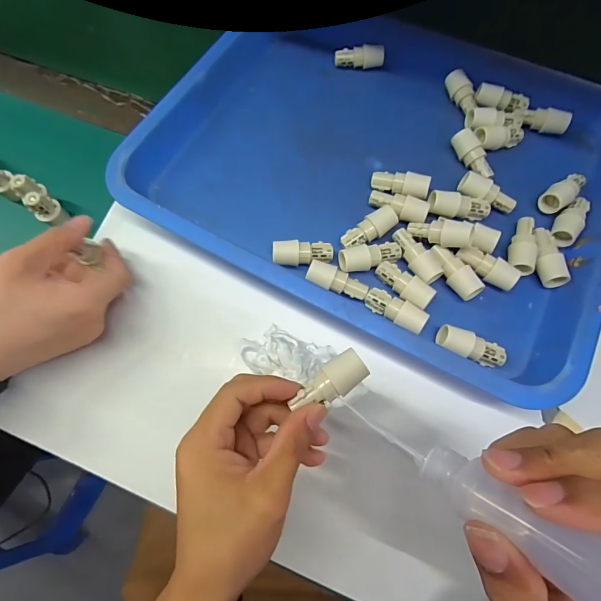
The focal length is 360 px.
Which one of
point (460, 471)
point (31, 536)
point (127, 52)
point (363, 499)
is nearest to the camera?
point (460, 471)

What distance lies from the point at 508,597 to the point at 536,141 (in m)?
0.413

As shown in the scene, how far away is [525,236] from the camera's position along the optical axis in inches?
12.79

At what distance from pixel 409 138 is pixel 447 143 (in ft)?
0.127

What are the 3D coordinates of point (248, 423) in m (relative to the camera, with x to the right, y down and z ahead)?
(-0.033, 0.078, 0.232)

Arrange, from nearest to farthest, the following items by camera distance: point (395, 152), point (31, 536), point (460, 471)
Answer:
point (460, 471) < point (395, 152) < point (31, 536)

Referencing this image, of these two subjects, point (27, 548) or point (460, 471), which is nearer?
point (460, 471)

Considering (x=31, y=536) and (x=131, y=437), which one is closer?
(x=131, y=437)

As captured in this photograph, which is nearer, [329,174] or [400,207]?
[400,207]

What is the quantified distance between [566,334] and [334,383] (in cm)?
20.3

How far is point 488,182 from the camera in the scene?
33.4 cm

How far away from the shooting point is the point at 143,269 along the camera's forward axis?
34.7 cm

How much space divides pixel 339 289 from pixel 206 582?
21.5cm

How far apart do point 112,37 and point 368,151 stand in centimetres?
43.6

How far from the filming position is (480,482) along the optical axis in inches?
6.13

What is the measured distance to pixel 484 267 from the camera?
0.315 m

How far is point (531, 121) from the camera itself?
1.233 feet

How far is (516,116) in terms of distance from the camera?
1.228 ft

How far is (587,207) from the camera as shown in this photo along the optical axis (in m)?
0.336

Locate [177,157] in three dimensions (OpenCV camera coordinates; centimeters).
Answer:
(-12.0, -13.9, 35.6)

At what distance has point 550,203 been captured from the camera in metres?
0.347

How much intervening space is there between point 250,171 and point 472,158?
22.0 centimetres

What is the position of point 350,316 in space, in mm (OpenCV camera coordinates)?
(39, 12, 286)
